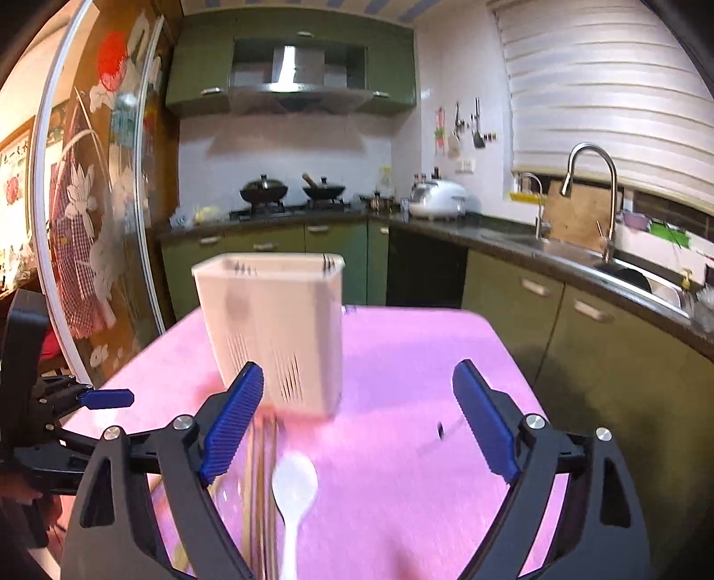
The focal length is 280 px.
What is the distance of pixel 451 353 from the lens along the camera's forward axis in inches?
14.88

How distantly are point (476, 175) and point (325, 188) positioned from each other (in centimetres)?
96.7

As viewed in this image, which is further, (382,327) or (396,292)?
(396,292)

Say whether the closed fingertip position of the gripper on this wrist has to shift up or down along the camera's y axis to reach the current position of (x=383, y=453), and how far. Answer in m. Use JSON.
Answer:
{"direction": "down", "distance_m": 0.110}

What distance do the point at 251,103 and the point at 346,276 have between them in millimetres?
1367

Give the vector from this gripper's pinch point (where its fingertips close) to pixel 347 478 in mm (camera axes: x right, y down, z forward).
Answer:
(-7, 120, 67)

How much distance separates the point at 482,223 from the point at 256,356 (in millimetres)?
1511

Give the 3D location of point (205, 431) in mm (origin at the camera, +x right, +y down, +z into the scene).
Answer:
(-45, 42, 67)

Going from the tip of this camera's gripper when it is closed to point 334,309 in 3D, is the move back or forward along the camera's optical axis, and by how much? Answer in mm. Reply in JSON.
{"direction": "forward", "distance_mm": 102}

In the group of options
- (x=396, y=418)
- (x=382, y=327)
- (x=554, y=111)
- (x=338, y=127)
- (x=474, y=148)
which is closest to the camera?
(x=396, y=418)

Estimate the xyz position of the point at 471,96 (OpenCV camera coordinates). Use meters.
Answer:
(0.746, -1.264, 1.300)

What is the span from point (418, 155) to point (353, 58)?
1001 millimetres

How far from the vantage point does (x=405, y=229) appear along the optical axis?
130.3 cm

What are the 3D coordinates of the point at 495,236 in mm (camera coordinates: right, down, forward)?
(535, -220, 932)

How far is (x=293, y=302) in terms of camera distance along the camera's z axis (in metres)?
0.216

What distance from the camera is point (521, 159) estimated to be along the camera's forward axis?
1.184 m

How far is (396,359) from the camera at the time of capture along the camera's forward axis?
36.6 cm

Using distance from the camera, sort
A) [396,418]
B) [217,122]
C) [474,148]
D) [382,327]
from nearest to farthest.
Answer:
[396,418] → [382,327] → [474,148] → [217,122]

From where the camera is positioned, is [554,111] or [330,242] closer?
[554,111]

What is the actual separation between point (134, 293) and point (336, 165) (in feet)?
5.639

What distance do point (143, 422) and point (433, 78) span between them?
7.743ft

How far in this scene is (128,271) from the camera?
36.19 inches

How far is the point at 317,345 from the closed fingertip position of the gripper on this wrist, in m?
0.106

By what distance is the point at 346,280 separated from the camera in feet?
5.866

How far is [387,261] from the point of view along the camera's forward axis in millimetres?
1524

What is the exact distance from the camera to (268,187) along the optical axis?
1538mm

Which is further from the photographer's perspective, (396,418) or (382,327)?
(382,327)
